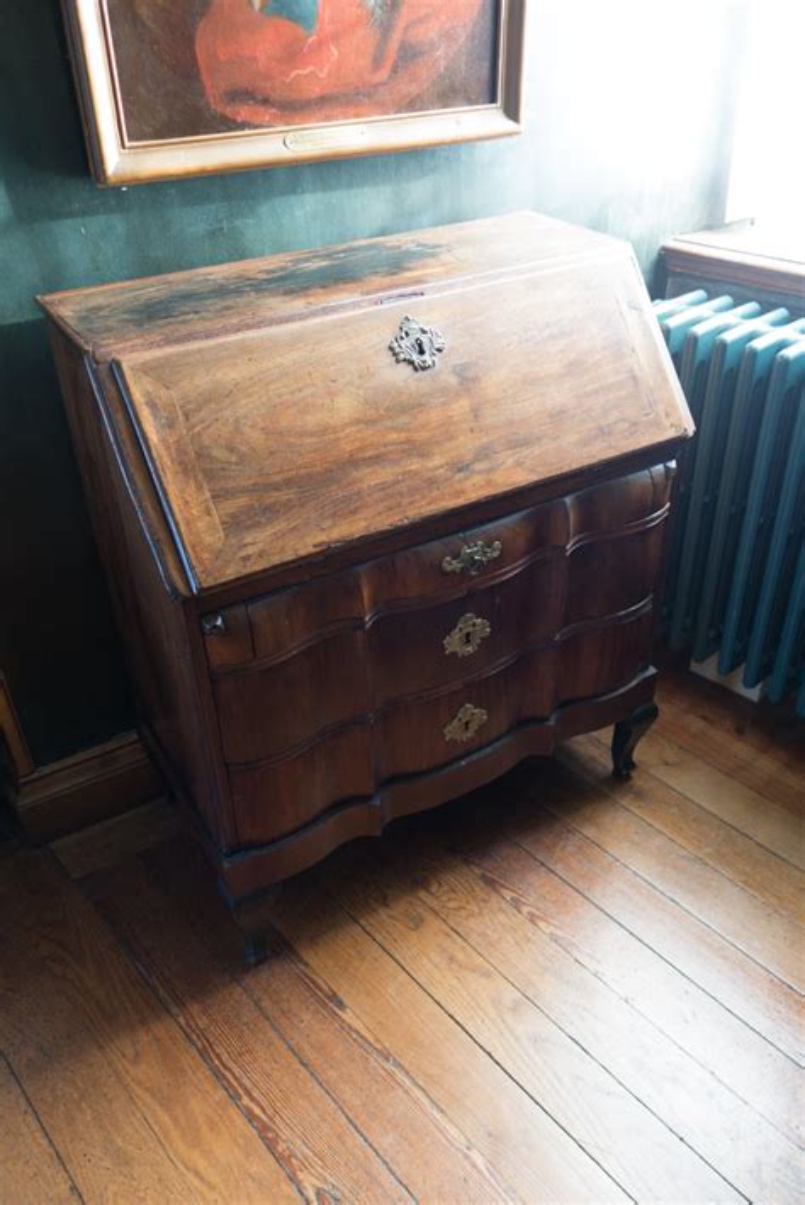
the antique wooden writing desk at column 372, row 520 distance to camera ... 8 ft
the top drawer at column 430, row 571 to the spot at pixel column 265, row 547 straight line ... 1 ft
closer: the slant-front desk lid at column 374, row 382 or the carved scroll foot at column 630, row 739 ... the slant-front desk lid
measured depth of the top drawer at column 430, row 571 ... 8 ft
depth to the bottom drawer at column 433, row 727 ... 9 ft
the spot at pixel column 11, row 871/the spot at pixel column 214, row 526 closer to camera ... the spot at pixel column 214, row 526
